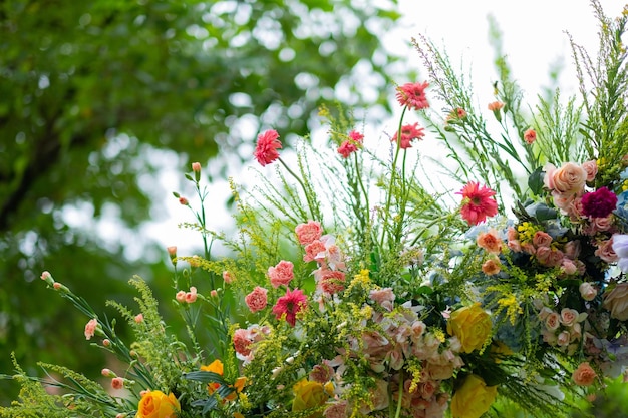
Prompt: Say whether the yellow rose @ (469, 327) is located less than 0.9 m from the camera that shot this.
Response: No

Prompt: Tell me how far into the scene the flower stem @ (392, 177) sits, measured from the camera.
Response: That's 2.19 m.

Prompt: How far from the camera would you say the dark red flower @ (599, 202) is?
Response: Its depth is about 2.00 m.

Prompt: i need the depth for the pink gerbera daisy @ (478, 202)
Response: The camera is 2.04 m from the pink gerbera daisy @ (478, 202).

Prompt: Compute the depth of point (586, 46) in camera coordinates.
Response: Maybe 2.18 m.

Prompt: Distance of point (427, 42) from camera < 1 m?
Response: No

